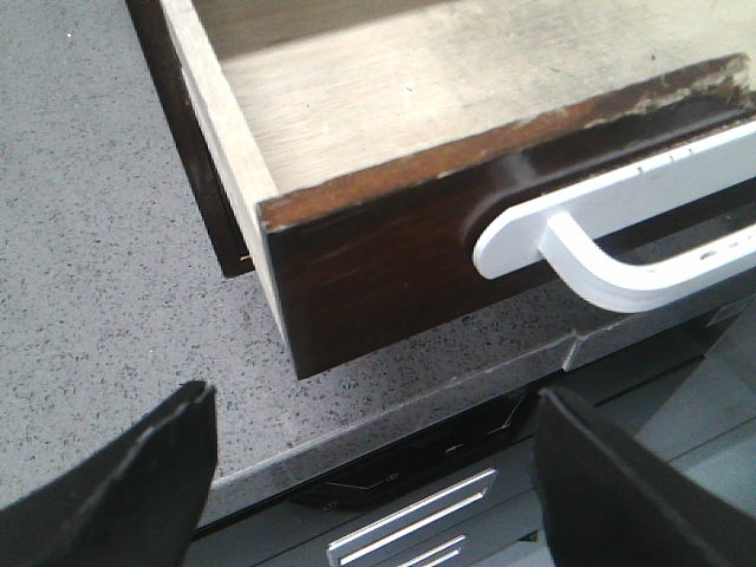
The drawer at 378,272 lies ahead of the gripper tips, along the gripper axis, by 1.9 inches.
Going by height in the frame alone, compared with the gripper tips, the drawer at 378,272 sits higher.
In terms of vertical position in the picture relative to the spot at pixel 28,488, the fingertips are further up.
